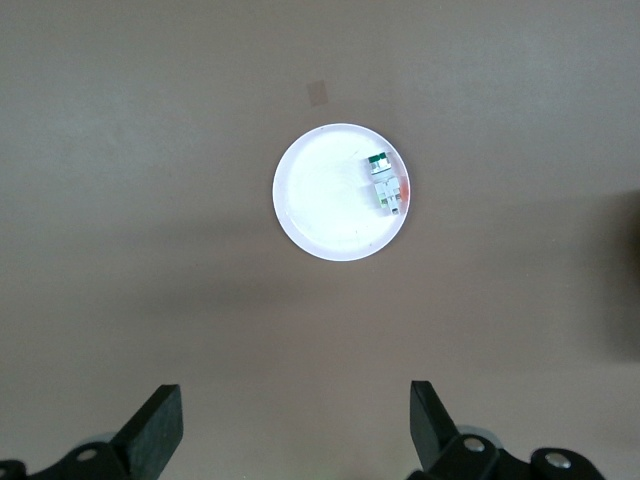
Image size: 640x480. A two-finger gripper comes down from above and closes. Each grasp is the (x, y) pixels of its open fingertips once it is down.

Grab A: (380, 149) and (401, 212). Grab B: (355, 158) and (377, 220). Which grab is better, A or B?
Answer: A

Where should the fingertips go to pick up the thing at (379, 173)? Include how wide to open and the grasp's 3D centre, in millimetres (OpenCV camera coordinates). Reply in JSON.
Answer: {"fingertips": [[366, 187], [403, 178]], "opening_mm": 51, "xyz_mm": [83, -82, 521]}

